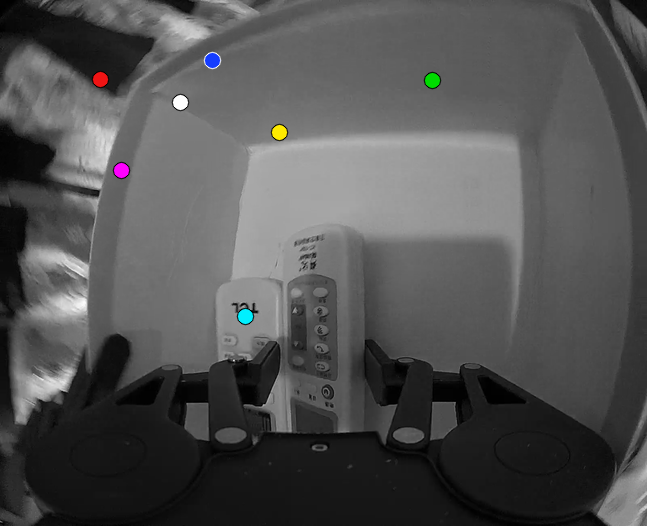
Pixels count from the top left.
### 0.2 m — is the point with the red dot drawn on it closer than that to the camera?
no

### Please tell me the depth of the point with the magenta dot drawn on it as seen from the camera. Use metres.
0.142

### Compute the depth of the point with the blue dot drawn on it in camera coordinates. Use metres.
0.110

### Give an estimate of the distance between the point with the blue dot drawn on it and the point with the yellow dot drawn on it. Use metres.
0.082

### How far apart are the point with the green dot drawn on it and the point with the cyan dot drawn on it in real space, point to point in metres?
0.169

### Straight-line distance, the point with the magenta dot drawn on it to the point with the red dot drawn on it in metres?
0.651

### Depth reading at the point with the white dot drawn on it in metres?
0.150

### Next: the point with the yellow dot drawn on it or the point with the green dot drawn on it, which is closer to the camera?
point with the green dot drawn on it

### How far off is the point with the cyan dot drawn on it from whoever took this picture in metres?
0.186

